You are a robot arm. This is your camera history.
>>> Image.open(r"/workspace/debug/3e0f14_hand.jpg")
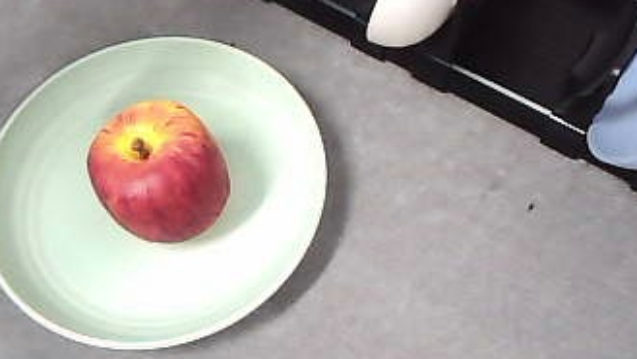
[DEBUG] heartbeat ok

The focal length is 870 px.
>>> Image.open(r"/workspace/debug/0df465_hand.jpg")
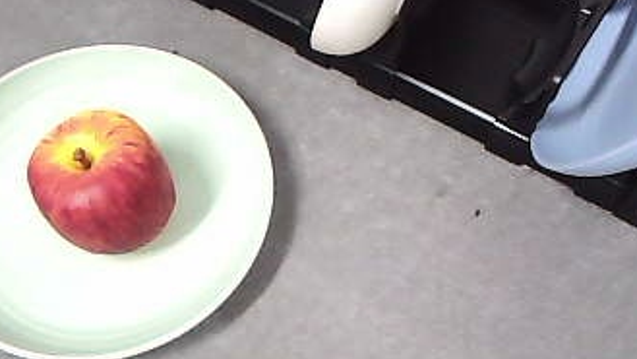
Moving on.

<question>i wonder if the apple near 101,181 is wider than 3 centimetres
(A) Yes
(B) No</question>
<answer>A</answer>
